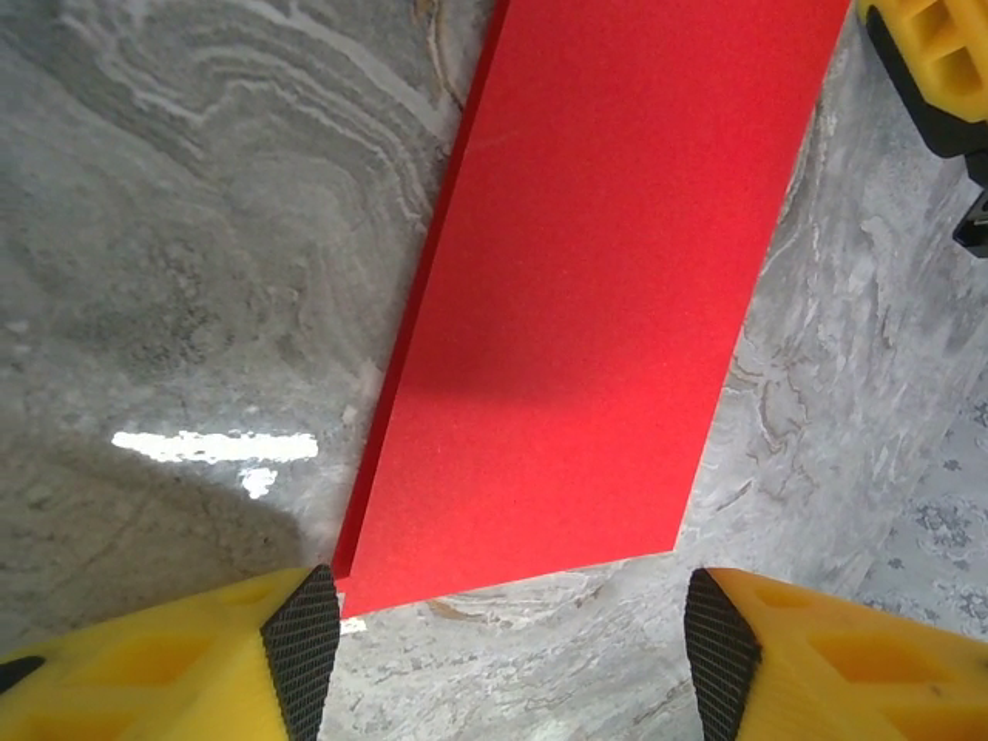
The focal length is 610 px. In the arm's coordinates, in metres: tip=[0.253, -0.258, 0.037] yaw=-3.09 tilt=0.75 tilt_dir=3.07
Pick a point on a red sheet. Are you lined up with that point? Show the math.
Red sheet: pixel (633, 130)
Spot straight below the gripper: (431, 529)
Offset right in the image ≈ 0.047 m
Offset up in the image ≈ 0.061 m
Image right, in the arm's axes = (cos(yaw), sin(yaw)) = (cos(-3.09), sin(-3.09)) = (-0.999, -0.052)
Image up, in the arm's axes = (-sin(yaw), cos(yaw)) = (0.052, -0.999)
Move = offset right · image right + offset up · image up = 0.047 · (-0.999, -0.052) + 0.061 · (0.052, -0.999) = (-0.044, -0.063) m
New position = tip + move = (0.253, -0.258) + (-0.044, -0.063) = (0.209, -0.321) m
Distance to move = √((-0.044)² + (-0.063)²) = 0.077 m
Lined up (within 0.02 m)? 0.077 ≥ 0.02, so no
